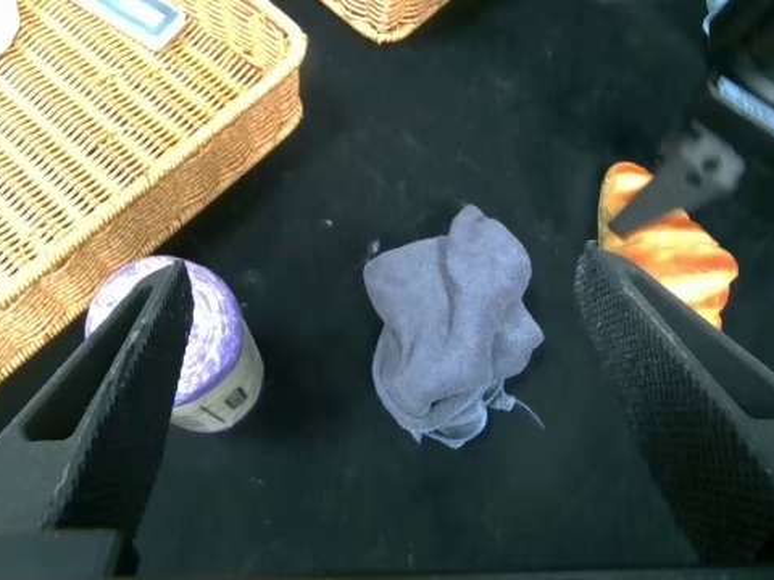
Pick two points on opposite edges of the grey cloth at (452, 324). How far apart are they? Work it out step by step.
Real size ≈ 11.9 cm
Opposite edges: (438, 235), (471, 439)
Size in the image = √((471 - 438)² + (439 - 235)²) = 207 px
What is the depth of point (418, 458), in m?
0.30
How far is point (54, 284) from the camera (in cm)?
27.5
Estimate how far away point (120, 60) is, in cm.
37.2
